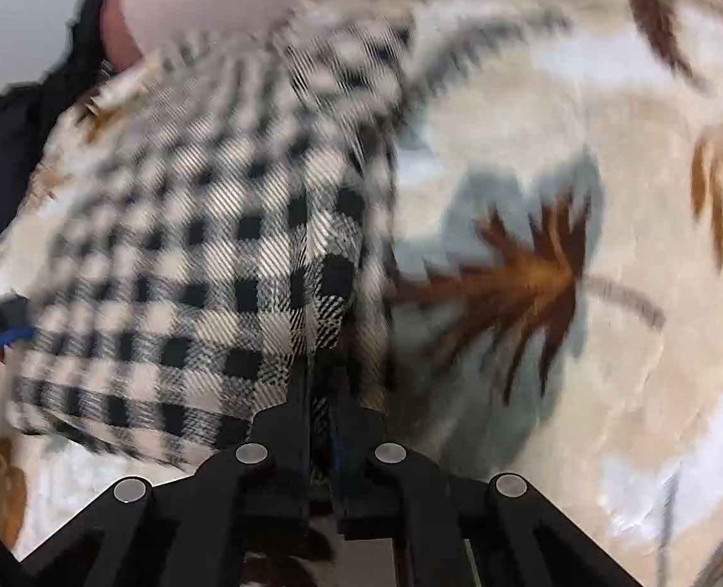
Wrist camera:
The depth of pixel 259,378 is fourteen centimetres.
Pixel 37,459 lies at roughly twenty centimetres from the camera.
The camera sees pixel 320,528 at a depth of fourteen centimetres.
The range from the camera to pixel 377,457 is eight centimetres.
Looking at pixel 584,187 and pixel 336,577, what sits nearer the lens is pixel 336,577.
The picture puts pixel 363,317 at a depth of eighteen centimetres.
